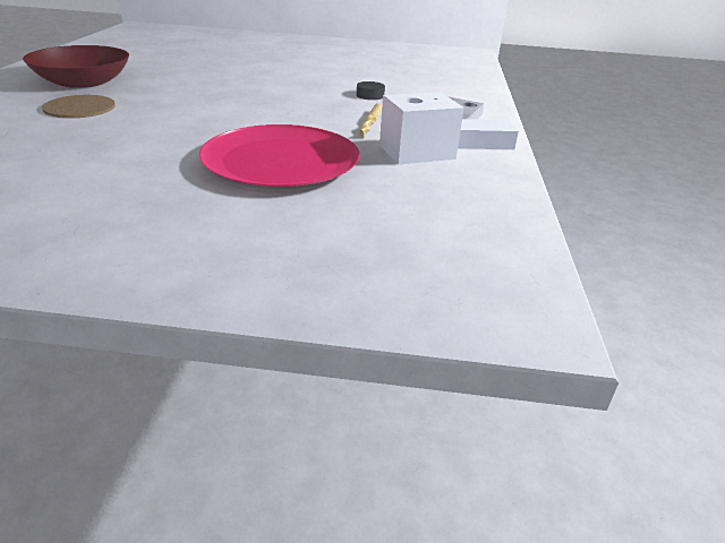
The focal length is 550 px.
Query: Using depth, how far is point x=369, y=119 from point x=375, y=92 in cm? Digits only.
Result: 11.7
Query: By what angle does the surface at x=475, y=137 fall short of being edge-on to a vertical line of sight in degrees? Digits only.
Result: 0
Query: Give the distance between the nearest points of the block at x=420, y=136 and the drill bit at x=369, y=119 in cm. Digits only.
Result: 2.6
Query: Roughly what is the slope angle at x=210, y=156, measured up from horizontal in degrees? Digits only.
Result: 23
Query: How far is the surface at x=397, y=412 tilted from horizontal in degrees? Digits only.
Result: 0
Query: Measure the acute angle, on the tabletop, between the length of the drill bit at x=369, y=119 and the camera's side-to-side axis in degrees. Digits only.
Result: 78
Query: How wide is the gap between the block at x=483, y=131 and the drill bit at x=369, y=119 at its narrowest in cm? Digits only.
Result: 9.6
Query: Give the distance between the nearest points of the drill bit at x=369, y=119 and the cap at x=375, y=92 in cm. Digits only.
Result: 5.4
